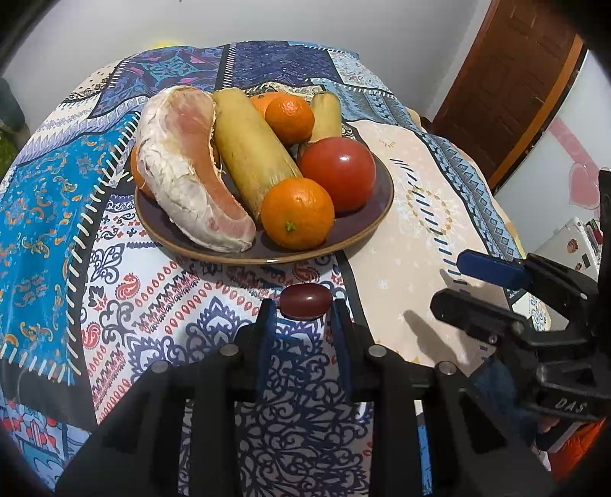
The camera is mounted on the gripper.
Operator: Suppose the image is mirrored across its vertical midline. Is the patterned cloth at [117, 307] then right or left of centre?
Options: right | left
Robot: right
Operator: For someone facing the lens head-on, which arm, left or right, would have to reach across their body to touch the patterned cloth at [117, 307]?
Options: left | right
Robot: left
